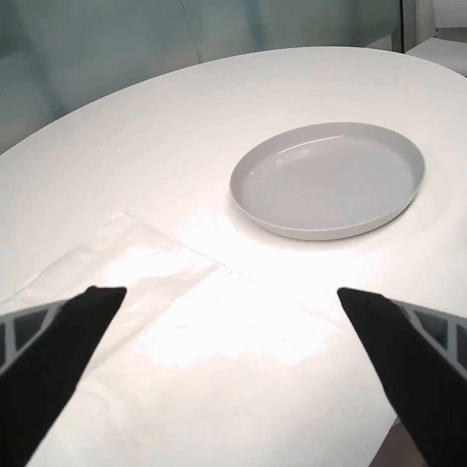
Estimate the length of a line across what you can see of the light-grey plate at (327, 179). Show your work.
Physical span ≈ 18.2 cm
Opposite edges: (230, 188), (424, 173)
Span in pixels = √((424 − 230)² + (188 − 173)²) = 195 px
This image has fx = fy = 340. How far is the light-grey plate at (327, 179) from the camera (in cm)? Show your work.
Depth = focal length × physical span ÷ span in pixels = 340 × 18.2 ÷ 195 = 31.7 cm
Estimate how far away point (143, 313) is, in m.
0.265
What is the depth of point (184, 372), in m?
0.218
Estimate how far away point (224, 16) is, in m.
1.100
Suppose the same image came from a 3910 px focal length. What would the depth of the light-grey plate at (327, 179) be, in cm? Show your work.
Depth = focal length × physical span ÷ span in pixels = 3910 × 18.2 ÷ 195 = 364.9 cm
